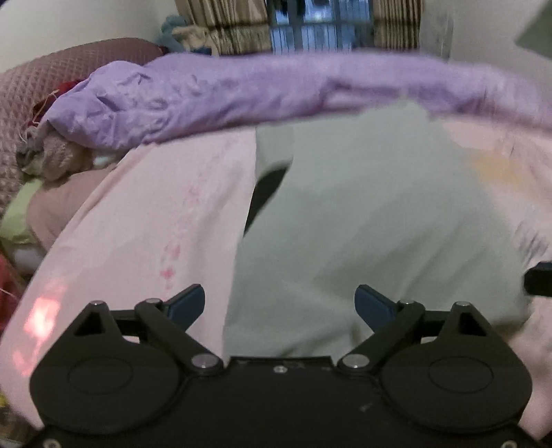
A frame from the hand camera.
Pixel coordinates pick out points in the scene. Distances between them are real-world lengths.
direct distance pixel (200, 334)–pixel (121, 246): 16.7 cm
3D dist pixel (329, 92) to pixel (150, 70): 74.0 cm
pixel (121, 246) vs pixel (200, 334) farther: Pixel (121, 246)
